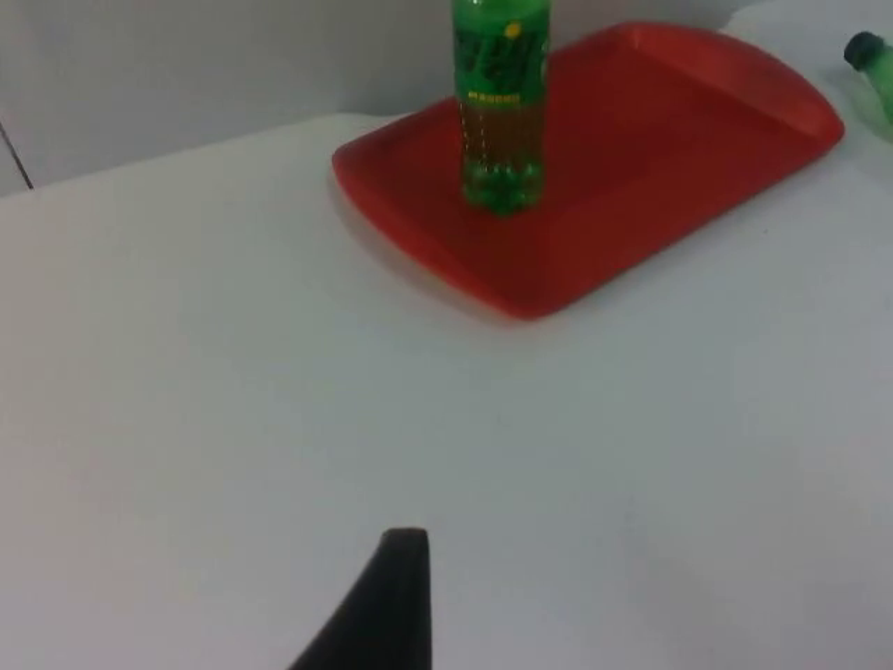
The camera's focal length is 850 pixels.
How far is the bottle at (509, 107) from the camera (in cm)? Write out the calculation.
Actual size ≈ 5.9 cm
Endpoints: (459, 107), (544, 107)
Size in the image = 544 − 459 = 85 px
Depth = focal length × actual size ÷ size in the image = 850 × 5.9 ÷ 85 = 59.0 cm
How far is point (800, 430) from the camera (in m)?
0.50
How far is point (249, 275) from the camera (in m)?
0.63
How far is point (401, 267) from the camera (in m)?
0.62
